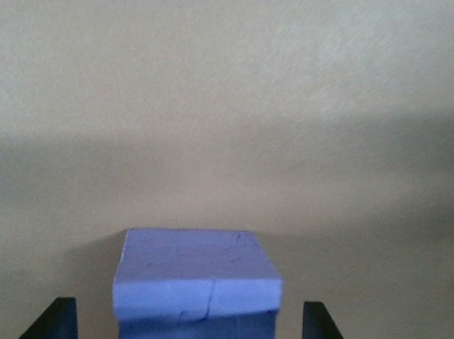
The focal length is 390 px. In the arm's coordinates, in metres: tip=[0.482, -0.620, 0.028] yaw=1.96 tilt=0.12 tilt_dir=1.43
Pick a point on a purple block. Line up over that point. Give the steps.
Purple block: pixel (197, 331)
Where the gripper would land: (190, 321)
Gap right in the image ≈ 0.001 m
Gap up in the image ≈ 0.011 m (measured parallel to the ground, though from here the point appears below the landing spot)
Image right, in the arm's axes = (cos(yaw), sin(yaw)) = (cos(1.96), sin(1.96)) = (-0.379, 0.925)
Image up, in the arm's axes = (-sin(yaw), cos(yaw)) = (-0.925, -0.379)
Move = gap right · image right + gap up · image up = 0.001 · (-0.379, 0.925) + 0.011 · (-0.925, -0.379) = (-0.011, -0.003) m
Target = tip + move = (0.482, -0.620) + (-0.011, -0.003) = (0.471, -0.623) m
Length of the move = √((-0.011)² + (-0.003)²) = 0.011 m
Already lined up (within 0.02 m)? 0.011 < 0.02, so yes
